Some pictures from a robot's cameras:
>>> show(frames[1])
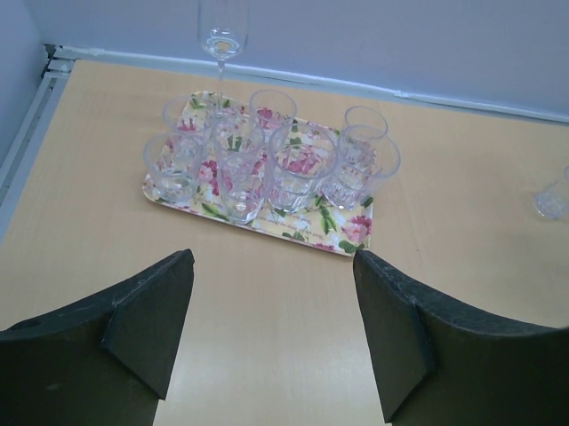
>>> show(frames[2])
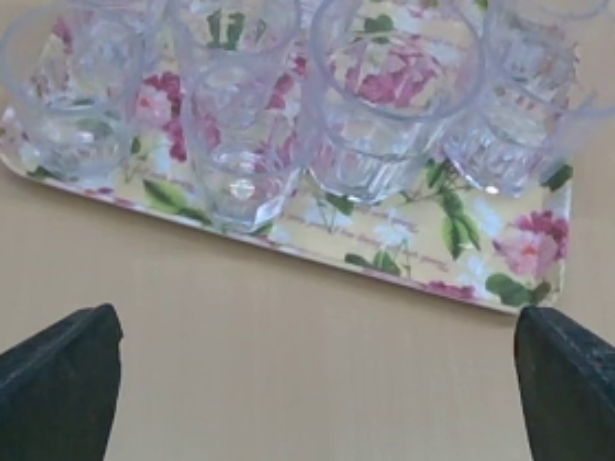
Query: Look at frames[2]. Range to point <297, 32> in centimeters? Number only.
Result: 49.6
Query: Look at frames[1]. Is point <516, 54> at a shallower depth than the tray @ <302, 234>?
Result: No.
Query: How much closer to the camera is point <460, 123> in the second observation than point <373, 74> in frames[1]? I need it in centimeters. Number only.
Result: 15.9
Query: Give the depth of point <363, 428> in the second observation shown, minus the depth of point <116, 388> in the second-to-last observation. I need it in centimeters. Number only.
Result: 31.4
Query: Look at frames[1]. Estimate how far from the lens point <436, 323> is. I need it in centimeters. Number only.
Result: 7.1
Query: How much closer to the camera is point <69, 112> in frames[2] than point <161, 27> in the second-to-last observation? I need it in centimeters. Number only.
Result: 9.6
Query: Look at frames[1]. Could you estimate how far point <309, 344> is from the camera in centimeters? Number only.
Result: 38.2
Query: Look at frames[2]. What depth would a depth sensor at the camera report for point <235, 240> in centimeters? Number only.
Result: 43.4
